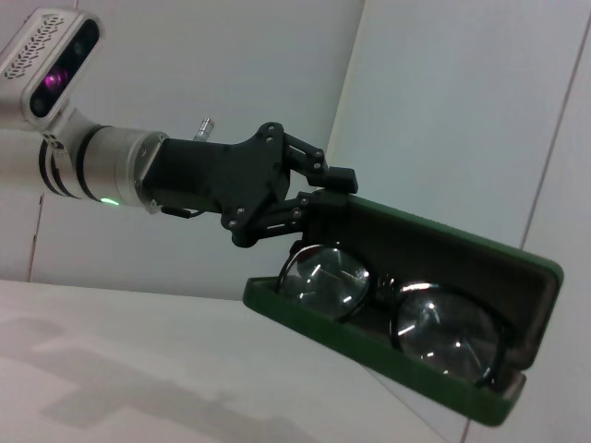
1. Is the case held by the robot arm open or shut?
Open
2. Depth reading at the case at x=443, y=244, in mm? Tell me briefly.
About 312 mm.
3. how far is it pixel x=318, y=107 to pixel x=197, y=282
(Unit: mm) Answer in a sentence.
I get 323 mm.
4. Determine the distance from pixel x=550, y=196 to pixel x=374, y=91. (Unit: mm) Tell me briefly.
approx 340 mm
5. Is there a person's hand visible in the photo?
No, there is no person's hand in view.
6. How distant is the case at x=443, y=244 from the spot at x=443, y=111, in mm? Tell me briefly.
About 389 mm.
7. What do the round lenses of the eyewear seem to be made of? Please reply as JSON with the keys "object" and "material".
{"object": "eyewear lenses", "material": "clear glass or plastic"}
